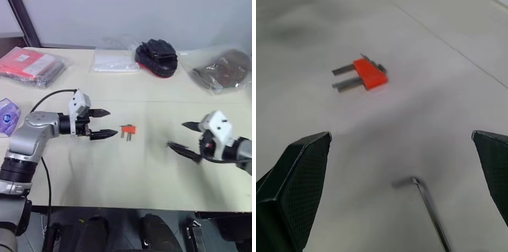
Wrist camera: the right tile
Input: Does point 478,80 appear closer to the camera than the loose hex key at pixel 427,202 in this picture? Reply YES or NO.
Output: NO
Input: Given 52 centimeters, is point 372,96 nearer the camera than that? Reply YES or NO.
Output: YES
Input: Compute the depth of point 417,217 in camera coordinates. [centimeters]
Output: 16.5 centimeters
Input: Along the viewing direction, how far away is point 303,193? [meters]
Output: 0.070 meters
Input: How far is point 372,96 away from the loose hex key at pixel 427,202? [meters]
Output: 0.137 meters
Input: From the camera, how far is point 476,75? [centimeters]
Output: 29.3 centimeters
